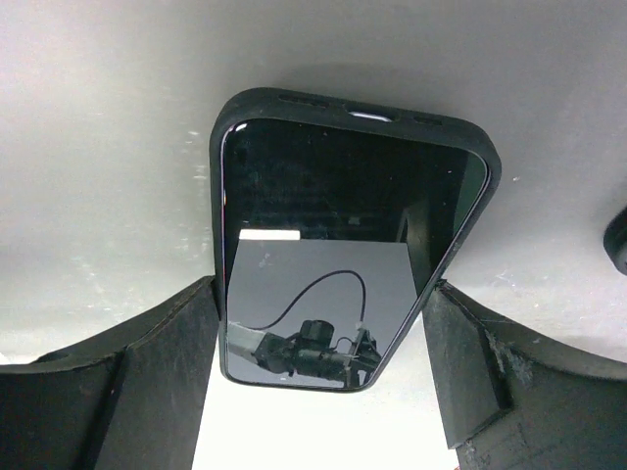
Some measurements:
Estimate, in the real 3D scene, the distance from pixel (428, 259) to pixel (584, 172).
It's about 5.4 cm.

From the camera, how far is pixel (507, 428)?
Somewhere near 7.8 cm.

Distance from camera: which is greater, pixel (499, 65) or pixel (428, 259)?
I'd go with pixel (428, 259).

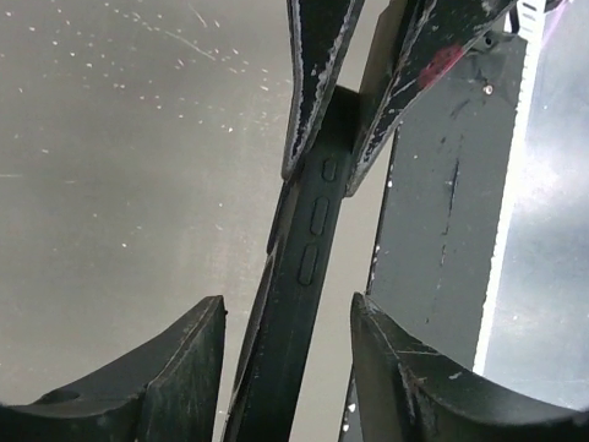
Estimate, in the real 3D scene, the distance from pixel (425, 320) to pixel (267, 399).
It's about 32.0 cm.

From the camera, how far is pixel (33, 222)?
Somewhere near 30.5 cm.

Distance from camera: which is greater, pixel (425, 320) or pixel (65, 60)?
I'd go with pixel (425, 320).

